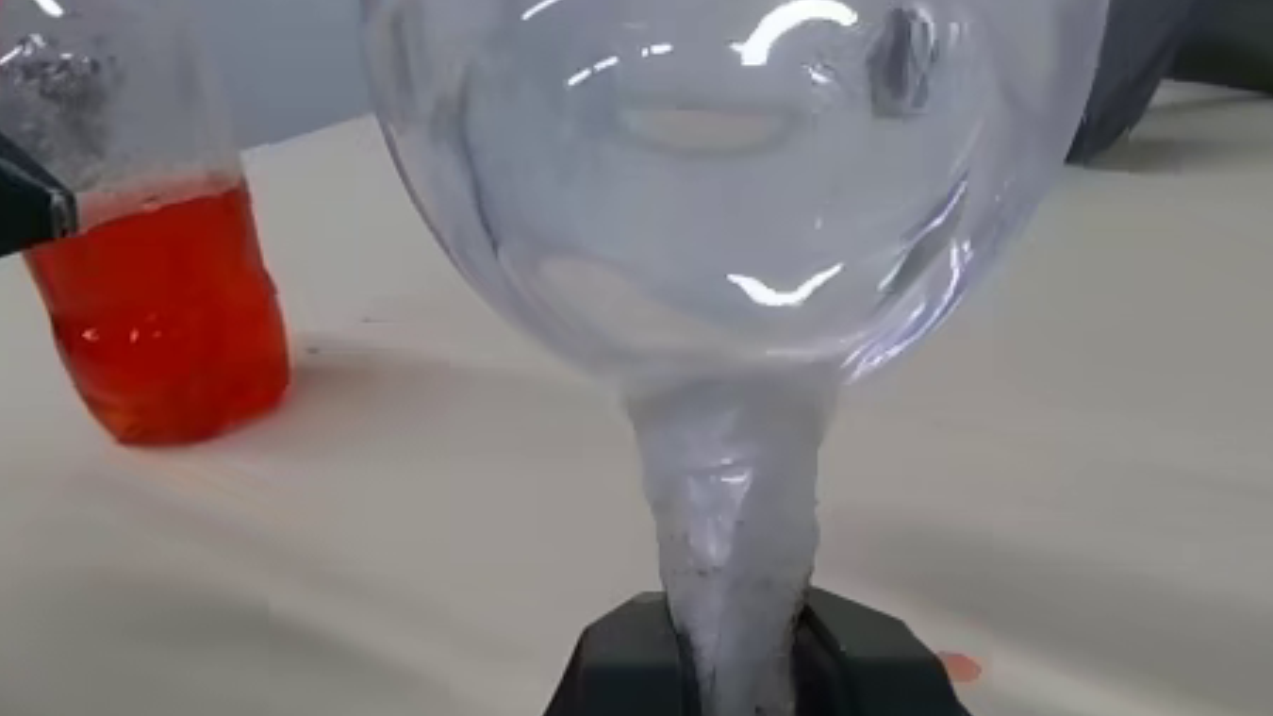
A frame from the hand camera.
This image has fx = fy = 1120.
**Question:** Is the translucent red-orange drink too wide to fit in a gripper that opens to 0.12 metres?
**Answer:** no

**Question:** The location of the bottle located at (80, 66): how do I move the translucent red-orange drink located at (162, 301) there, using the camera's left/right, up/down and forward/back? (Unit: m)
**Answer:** 0.013 left, then 0.057 up, then 0.023 back

